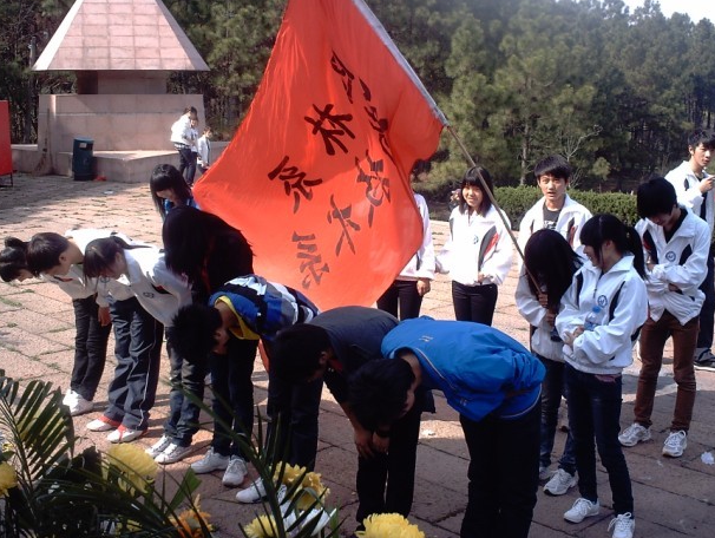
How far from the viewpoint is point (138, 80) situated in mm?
18601

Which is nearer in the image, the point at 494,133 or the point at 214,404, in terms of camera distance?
the point at 214,404

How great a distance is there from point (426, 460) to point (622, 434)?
3.29ft

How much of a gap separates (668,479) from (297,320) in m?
1.84

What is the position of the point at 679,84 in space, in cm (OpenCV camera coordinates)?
(1108, -636, 3174)

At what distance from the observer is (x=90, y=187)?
51.9ft

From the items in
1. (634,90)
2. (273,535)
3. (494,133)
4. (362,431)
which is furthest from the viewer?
(634,90)

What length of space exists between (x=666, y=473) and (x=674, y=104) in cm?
2704

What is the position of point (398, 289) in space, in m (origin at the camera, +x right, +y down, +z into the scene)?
(0.23, 0.11, 5.12)

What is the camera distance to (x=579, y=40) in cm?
2416

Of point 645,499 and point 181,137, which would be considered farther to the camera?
point 181,137

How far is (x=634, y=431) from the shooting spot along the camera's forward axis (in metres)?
4.44

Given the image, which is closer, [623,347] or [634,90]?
[623,347]

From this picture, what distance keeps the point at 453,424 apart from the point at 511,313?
2.77 m

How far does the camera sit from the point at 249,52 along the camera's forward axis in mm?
22689

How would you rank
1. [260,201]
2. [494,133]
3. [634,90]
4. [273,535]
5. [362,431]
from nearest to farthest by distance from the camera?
1. [273,535]
2. [362,431]
3. [260,201]
4. [494,133]
5. [634,90]

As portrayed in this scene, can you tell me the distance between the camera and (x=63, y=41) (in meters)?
17.8

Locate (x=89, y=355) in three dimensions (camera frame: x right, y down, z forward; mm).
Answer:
(-1383, 447, 4773)

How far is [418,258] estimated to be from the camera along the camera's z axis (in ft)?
16.5

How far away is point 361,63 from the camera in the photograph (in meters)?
3.88

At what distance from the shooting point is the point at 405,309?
513 centimetres

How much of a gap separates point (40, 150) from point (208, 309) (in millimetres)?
16048

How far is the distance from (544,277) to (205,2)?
71.0 ft
